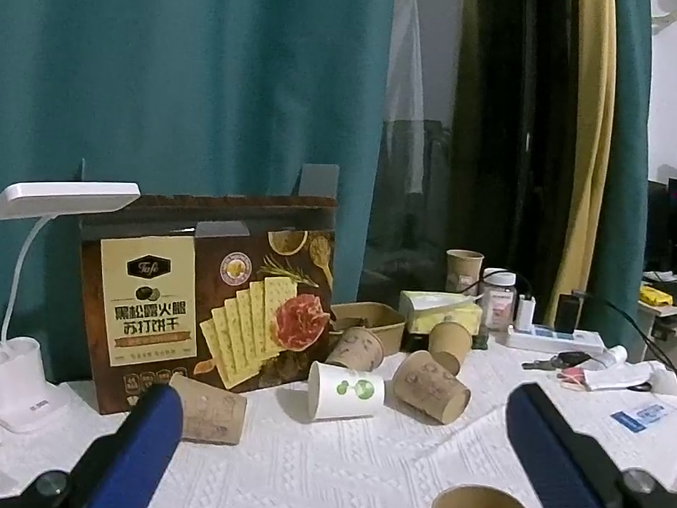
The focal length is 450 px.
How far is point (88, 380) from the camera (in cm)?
57.0
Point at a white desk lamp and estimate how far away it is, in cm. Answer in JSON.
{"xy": [21, 400], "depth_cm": 41.8}
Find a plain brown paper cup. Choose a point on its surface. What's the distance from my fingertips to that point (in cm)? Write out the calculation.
Where the fingertips would meet: at (342, 381), depth ≈ 13.1 cm
Plain brown paper cup: at (357, 351), depth ≈ 60.8 cm
Forward = object depth - fingertip depth = 60.8 - 13.1 = 47.7 cm
Right of the fingertips ≈ 2.0 cm
Down from the fingertips ≈ 8.5 cm
Distance = sqrt(forward^2 + right^2 + down^2) = sqrt(47.7^2 + 2.0^2 + 8.5^2) = 48.5 cm
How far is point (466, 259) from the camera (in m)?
0.854
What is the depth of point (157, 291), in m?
0.484
